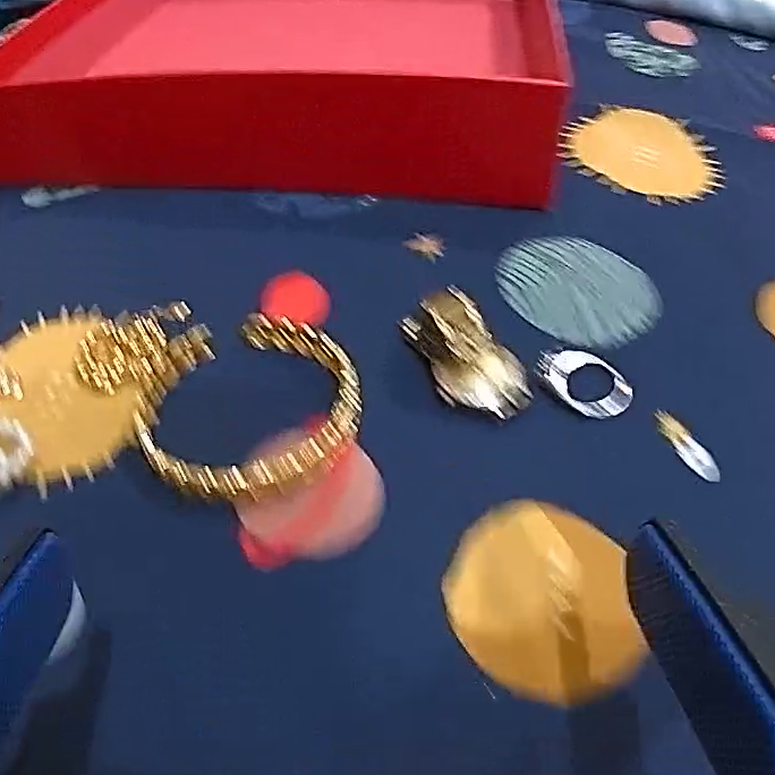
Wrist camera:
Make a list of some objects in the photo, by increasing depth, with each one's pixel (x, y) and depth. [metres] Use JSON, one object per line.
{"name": "gold bangle bracelet", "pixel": [295, 466], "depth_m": 0.172}
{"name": "gold hair claw clip", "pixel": [469, 369], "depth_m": 0.184}
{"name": "silver ring", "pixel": [555, 368], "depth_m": 0.190}

